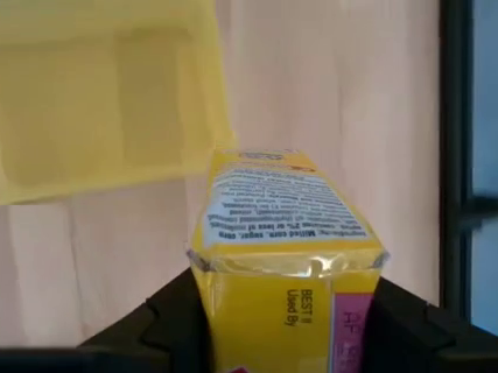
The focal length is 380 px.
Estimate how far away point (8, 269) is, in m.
0.305
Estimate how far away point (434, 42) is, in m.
0.345
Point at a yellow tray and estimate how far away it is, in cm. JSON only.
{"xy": [69, 86], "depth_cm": 29.8}
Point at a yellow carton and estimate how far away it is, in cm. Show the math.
Location: (288, 255)
Endpoints: (198, 284), (376, 284)
Span in the image = 376 − 198 = 178 px
Actual span ≈ 3.4 cm
Distance from the camera = focal length × actual span / span in the image = 380 × 3.4 / 178 = 7.3 cm
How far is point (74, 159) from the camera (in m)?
0.304
